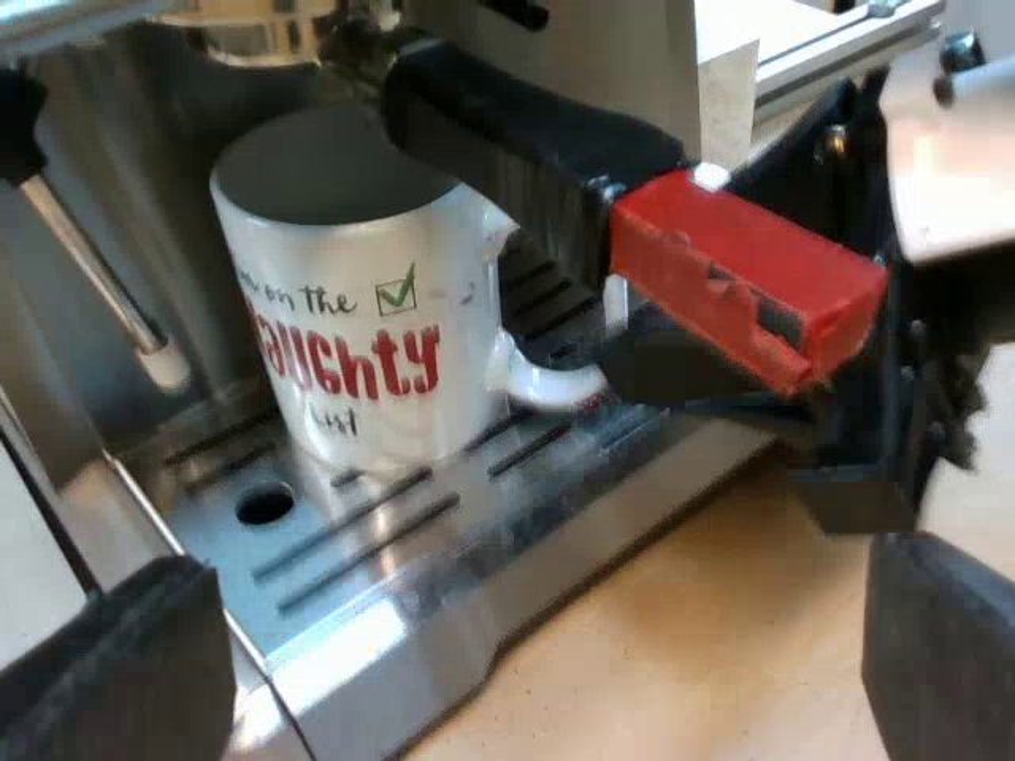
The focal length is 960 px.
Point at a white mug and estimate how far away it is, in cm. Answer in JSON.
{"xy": [365, 317], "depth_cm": 27.6}
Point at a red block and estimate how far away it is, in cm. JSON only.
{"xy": [738, 278], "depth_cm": 15.6}
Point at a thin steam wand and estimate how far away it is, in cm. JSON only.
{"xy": [103, 286], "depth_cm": 29.5}
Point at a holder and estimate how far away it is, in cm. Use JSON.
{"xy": [508, 135], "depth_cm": 18.7}
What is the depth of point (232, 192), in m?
0.273
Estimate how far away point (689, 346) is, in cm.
24.3
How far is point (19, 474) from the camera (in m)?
0.344
